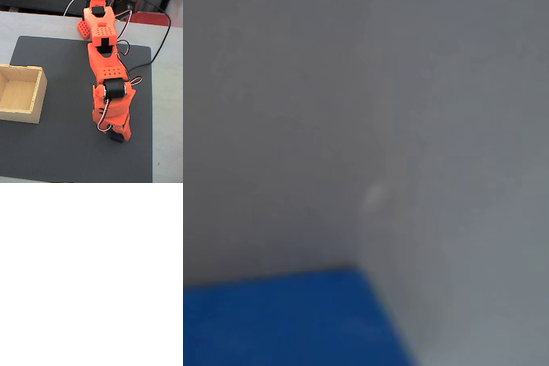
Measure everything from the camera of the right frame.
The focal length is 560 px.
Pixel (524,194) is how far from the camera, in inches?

approximately 5.5 inches

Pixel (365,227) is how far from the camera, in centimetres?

approximately 12.9 centimetres

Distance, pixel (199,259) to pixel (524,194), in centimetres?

approximately 7.5 centimetres

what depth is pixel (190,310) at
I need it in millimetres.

approximately 116 millimetres

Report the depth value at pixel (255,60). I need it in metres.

approximately 0.102 metres

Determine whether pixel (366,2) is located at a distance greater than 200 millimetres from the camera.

nope

